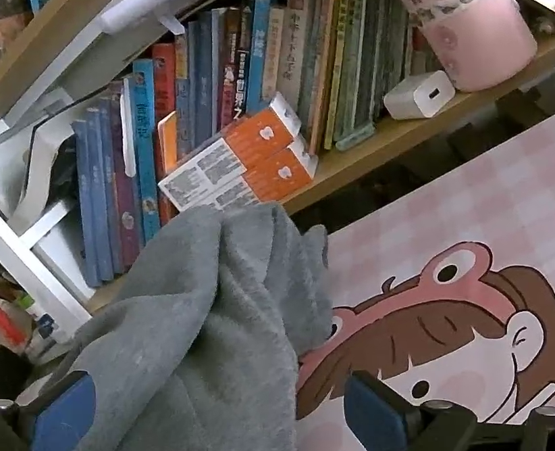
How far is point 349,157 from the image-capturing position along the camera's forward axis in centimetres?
45.8

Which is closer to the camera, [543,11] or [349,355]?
[349,355]

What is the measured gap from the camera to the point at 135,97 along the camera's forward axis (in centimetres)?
51.8

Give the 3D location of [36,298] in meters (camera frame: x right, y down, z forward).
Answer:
(-0.298, 0.089, 0.572)

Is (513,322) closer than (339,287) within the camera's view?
Yes

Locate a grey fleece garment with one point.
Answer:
(207, 323)

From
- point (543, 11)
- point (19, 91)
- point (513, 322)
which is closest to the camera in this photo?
point (513, 322)

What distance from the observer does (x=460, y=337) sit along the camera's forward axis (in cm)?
24.1

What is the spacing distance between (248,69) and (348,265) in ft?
0.731

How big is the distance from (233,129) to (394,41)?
172 mm

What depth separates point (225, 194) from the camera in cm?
48.8

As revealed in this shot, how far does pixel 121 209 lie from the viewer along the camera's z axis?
592 mm

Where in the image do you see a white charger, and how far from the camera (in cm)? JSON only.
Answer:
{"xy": [420, 97], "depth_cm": 39.7}

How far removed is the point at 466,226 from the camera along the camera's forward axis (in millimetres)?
320

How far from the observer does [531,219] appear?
27.7 cm

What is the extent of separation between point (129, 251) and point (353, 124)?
1.049 feet

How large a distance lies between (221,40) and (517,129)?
1.083 ft

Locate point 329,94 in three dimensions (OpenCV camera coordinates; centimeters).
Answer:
(5.2, -12.5, 47.2)

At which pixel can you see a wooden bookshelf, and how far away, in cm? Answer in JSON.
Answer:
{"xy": [403, 134], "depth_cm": 41.8}

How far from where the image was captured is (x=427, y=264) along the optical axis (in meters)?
0.313
